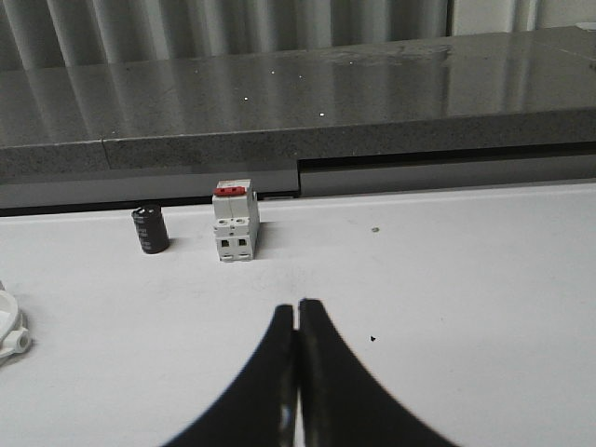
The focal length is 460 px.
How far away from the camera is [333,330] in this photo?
0.10 m

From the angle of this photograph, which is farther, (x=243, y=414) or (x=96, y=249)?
(x=96, y=249)

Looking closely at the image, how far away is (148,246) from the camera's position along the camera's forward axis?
19.76 inches

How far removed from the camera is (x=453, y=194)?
572 mm

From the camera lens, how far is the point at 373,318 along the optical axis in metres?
0.39

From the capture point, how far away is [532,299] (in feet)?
1.28

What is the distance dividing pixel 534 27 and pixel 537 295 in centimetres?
93.4

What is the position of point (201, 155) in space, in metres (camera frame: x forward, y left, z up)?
(0.566, 0.115, 0.071)

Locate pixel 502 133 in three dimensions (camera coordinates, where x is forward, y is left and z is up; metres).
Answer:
(0.538, -0.241, 0.092)

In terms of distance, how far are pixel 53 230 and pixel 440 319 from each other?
466 millimetres

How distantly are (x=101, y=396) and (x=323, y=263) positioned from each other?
0.749 feet

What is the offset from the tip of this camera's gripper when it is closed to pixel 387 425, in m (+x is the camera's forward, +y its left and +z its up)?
(-0.052, -0.010, 0.002)

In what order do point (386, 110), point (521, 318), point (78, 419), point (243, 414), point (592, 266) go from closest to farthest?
point (243, 414) < point (78, 419) < point (521, 318) < point (592, 266) < point (386, 110)

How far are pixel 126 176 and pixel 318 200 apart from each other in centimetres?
25.2

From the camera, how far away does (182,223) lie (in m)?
0.56

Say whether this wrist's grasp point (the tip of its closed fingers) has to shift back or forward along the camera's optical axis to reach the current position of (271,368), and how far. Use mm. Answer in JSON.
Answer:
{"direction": "back", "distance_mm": 34}

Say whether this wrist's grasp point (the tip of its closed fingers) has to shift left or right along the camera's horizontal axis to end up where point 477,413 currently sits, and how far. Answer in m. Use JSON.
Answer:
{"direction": "right", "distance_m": 0.115}

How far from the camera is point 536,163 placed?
0.58 m

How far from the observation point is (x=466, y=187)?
58.6 centimetres

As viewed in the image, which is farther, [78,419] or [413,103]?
[413,103]

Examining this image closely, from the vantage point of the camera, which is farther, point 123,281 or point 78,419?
point 123,281

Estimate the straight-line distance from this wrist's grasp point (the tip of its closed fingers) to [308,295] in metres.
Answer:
0.31

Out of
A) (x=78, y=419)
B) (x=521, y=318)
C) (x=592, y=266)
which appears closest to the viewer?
(x=78, y=419)

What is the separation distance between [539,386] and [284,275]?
9.10 inches

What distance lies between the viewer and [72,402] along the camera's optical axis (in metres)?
0.34

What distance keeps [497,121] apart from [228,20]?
0.77m

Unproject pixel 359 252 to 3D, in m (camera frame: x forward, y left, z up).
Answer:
(0.476, -0.067, -0.042)
